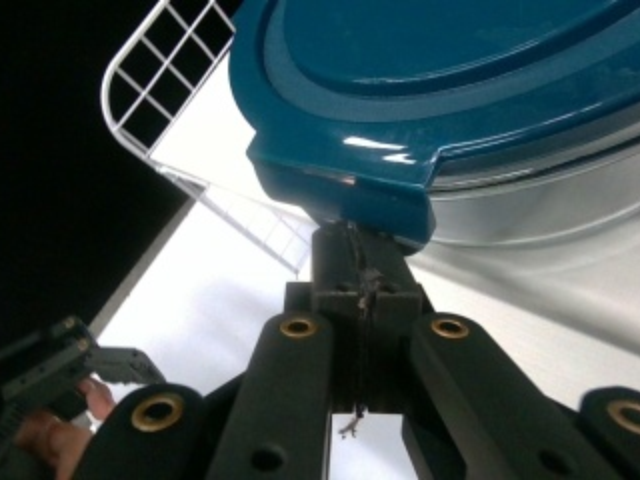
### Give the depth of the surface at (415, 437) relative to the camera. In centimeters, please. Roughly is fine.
8

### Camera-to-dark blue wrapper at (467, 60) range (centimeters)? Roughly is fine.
not found

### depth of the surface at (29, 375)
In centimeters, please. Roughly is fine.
22

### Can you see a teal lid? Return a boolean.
true

